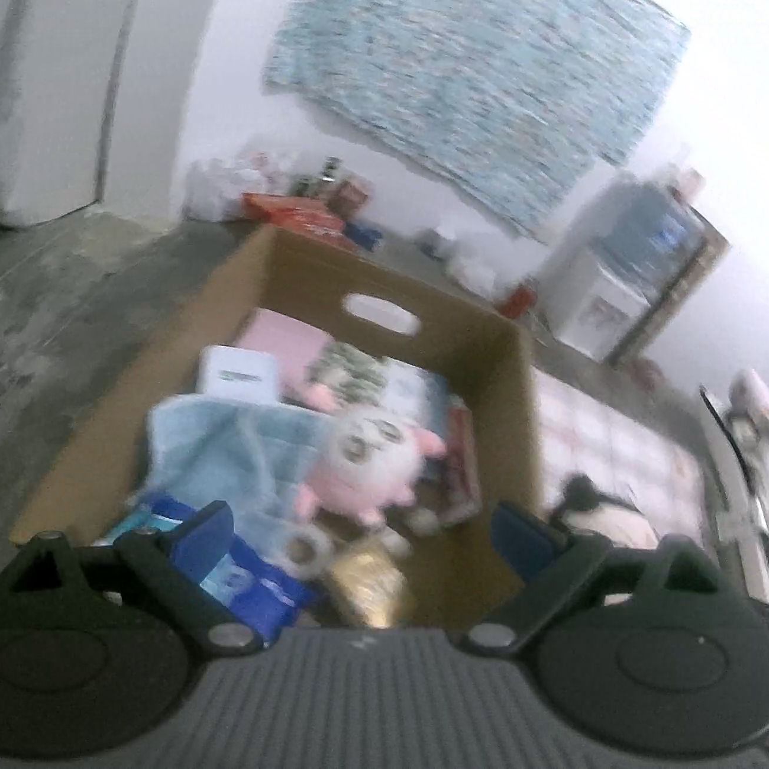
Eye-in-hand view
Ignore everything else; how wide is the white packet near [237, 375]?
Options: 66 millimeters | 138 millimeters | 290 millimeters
66 millimeters
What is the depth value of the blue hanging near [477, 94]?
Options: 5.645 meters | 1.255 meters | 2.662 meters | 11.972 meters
1.255 meters
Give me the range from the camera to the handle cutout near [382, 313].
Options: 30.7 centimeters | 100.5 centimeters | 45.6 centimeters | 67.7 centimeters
45.6 centimeters
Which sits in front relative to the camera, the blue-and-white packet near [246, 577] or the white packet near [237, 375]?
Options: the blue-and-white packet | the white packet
the blue-and-white packet
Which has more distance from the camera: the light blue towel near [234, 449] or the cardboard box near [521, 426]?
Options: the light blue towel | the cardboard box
the cardboard box
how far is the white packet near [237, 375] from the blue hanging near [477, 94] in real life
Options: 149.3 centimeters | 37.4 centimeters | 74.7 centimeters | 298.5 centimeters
149.3 centimeters
